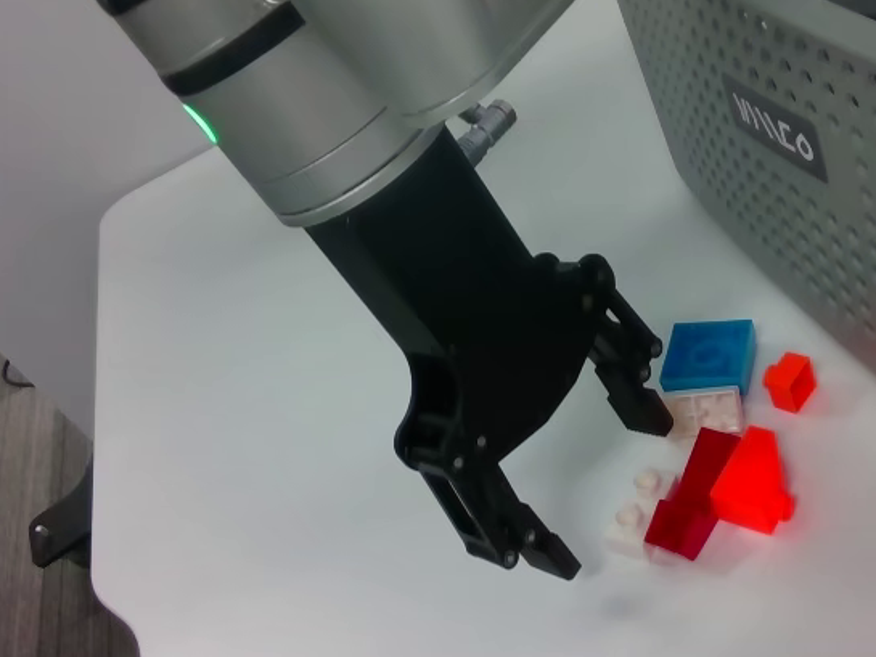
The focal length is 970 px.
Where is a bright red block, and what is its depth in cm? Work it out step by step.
Pixel: (788, 381)
Edges: (771, 401), (811, 361)
Apparent size = √((811 − 771)² + (401 − 361)²) = 57 px
Actual size ≈ 2.0 cm
Depth = focal length × actual size / apparent size = 970 × 2.0 / 57 = 34.0 cm
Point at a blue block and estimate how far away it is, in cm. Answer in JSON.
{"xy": [711, 354], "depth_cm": 37.9}
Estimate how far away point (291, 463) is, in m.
0.446
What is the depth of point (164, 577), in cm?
42.7
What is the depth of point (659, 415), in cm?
35.8
